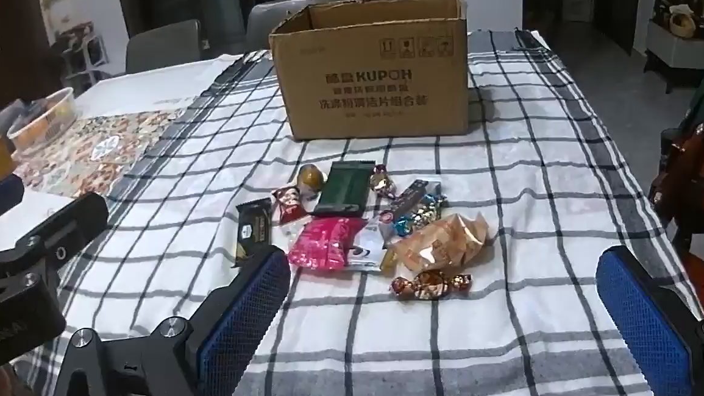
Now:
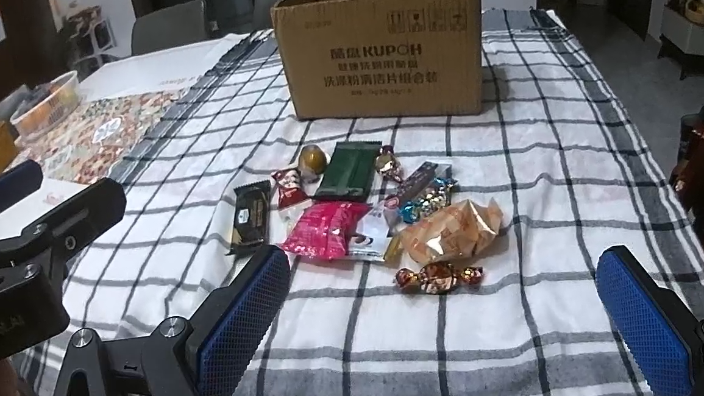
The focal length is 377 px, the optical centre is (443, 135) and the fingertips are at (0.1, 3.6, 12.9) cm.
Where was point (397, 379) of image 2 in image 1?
[395, 377]
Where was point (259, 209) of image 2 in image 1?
[262, 225]
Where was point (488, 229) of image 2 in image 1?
[475, 240]
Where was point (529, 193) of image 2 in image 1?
[513, 207]
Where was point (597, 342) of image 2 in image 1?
[577, 341]
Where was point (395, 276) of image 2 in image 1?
[391, 285]
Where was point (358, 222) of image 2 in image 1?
[355, 235]
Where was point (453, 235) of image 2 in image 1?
[443, 246]
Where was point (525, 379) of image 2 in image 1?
[512, 374]
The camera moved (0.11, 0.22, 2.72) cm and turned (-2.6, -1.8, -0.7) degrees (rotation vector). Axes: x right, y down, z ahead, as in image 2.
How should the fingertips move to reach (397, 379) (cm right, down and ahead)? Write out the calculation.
Same point in image 1: (395, 377)
Lens distortion: significant, but it mostly cancels in the depth
With the camera's turn undone = (395, 377) rotated by (2.6, 1.8, 0.7) degrees = (405, 352)
Parallax in y = 352 - 379 = -27 px
Pixels from centre = 352 - 135 = 217 px
Depth = (focal length * move down - pixels from centre * move ahead) / parallax = (377 * 0.22 - 217 * 2.72) / (-27) = (82.94 - 590.24) / (-27) = -507.3 / (-27) = 18.8 cm
Right of the camera ~ -2.7 cm
Down from the camera ~ 14.4 cm
From the fingertips = (right, down, depth) - fingertips = (-2.7, 14.4, 18.8) - (0.1, 3.6, 12.9) = (-2.8, 10.8, 5.9) cm
Between the fingers? no
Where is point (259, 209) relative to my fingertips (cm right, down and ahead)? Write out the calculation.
Same point in image 1: (262, 225)
Lens distortion: too large to triangulate
Depth ~ 31.8 cm
Right of the camera ~ -17.2 cm
Down from the camera ~ 6.9 cm
From the fingertips = (right, down, depth) - fingertips = (-17.2, 6.9, 31.8) - (0.1, 3.6, 12.9) = (-17.3, 3.3, 18.9) cm
Between the fingers? no
